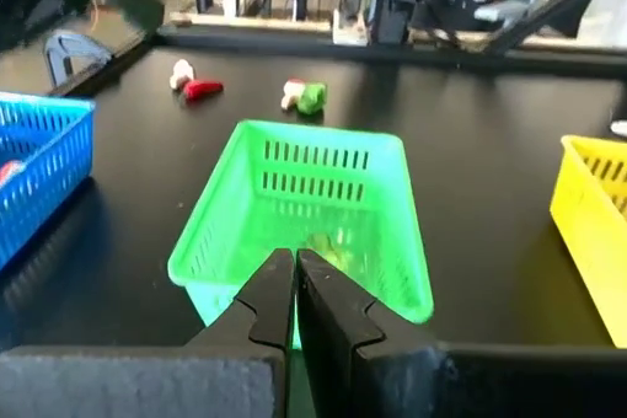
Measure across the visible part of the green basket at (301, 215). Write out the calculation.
Actual size ≈ 11.5 cm
Edges: (186, 223), (416, 220)
Size in the image = √((416 - 186)² + (223 - 220)²) = 230 px
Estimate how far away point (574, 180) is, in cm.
25.2
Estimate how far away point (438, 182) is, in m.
0.33
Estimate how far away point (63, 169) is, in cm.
28.2
